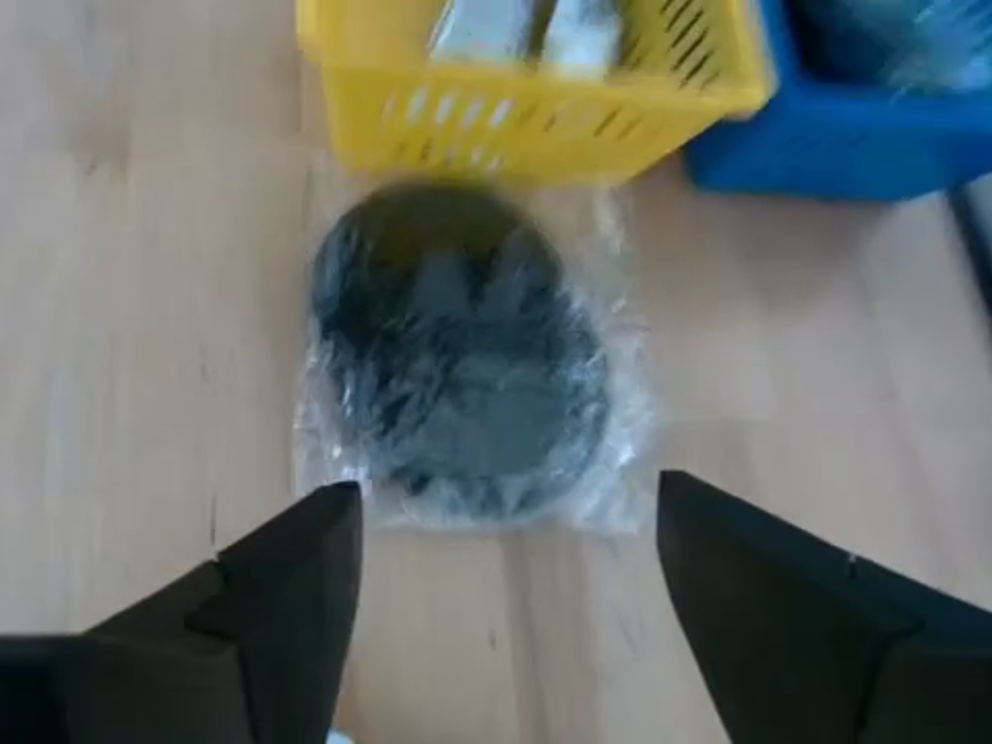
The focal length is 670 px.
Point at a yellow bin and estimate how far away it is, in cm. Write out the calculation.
Location: (513, 122)
Edge pixels: (325, 91), (771, 91)
Size in the image = 771 − 325 = 446 px
Actual size ≈ 10.6 cm
Depth = focal length × actual size ÷ size in the image = 670 × 10.6 ÷ 446 = 15.9 cm
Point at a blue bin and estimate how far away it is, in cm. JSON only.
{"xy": [840, 141], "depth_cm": 18.7}
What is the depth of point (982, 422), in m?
0.217
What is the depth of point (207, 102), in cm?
19.3
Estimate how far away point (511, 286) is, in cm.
17.9
